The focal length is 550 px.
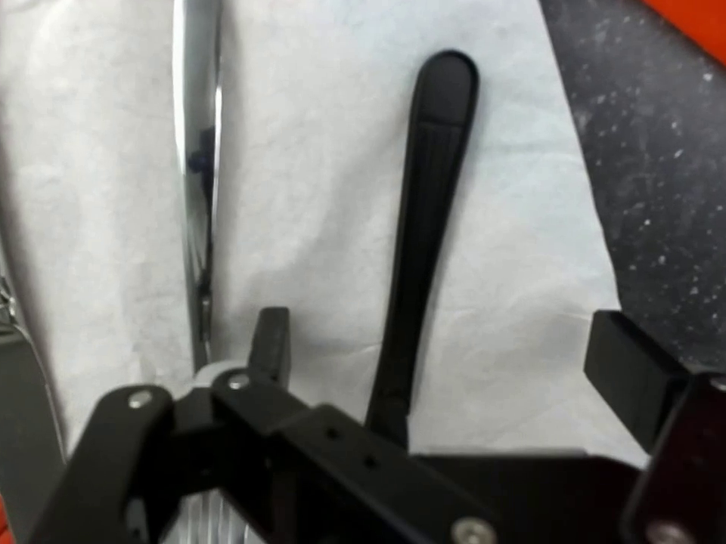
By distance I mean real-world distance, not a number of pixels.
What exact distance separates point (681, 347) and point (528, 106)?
9.1 cm

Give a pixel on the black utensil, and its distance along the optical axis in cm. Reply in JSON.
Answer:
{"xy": [428, 197], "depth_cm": 15.4}

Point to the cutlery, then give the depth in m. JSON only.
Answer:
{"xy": [196, 226], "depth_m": 0.151}

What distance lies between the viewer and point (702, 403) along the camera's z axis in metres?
0.109

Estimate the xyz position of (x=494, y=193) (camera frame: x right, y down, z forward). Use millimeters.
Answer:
(37, -22, 158)

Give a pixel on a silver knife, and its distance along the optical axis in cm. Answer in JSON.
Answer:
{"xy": [4, 363], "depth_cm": 15.4}

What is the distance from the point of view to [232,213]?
0.151 metres

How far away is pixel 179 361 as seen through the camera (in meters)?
0.160

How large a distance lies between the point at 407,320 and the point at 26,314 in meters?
0.108

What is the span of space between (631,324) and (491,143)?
60mm

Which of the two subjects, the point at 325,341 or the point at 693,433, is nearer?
the point at 693,433

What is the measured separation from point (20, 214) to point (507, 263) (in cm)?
13.6

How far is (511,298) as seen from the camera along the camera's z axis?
16.5 cm

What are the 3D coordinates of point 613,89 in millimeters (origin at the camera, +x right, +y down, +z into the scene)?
(69, -51, 157)

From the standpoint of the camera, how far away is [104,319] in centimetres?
15.4

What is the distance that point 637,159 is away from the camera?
0.163 m

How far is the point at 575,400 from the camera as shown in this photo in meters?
0.175

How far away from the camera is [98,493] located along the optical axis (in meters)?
0.082

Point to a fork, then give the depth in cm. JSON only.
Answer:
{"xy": [196, 151], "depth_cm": 14.5}

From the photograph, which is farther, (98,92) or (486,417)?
(486,417)

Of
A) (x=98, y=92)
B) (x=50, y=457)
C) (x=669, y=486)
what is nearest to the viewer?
(x=669, y=486)
